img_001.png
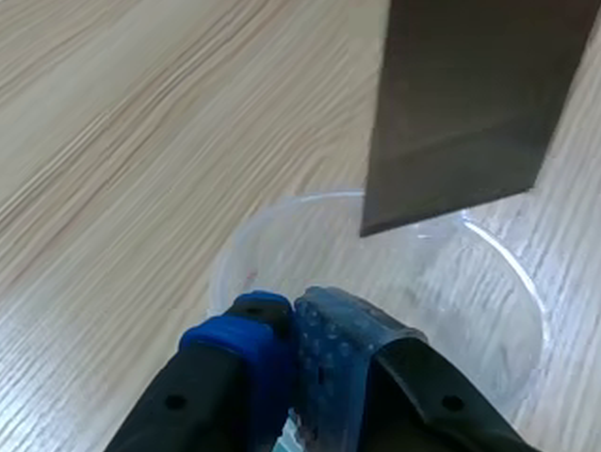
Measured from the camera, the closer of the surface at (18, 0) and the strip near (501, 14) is the strip near (501, 14).
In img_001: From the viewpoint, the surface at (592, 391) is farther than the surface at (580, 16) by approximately 0.163 m.
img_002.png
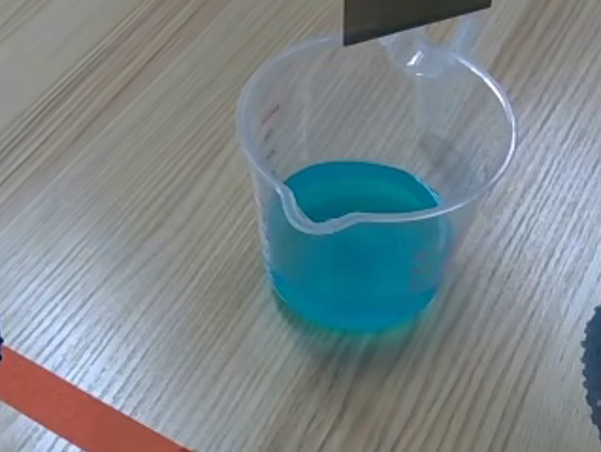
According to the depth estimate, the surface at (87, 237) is 0.330 m from the camera.
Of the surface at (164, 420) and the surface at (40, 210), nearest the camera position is the surface at (164, 420).
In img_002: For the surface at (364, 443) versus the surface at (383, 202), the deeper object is the surface at (383, 202).
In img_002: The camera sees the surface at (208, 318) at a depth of 0.304 m.
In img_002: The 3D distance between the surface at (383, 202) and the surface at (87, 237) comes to 0.132 m.
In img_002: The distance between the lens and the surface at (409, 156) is 0.315 m.
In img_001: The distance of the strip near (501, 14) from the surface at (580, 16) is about 0.016 m.
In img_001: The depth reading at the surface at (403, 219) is 0.163 m.
